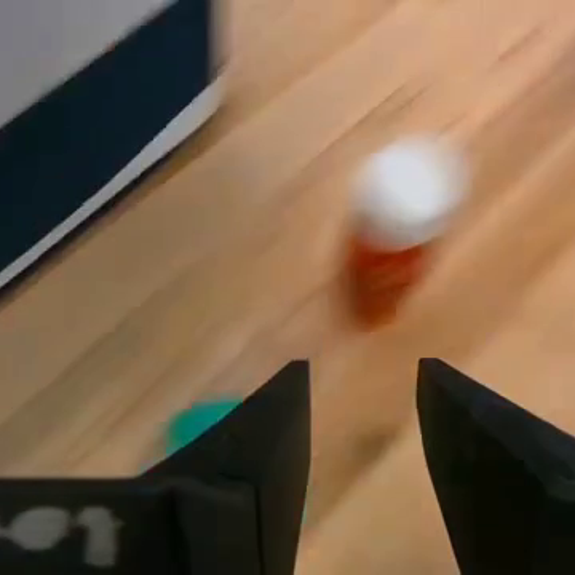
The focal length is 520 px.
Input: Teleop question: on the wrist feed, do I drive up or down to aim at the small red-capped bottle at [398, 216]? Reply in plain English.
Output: Move up in the image.
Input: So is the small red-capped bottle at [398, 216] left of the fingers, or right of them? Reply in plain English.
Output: right
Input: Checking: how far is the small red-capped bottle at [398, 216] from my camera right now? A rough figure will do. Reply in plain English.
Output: Its depth is about 16 cm.
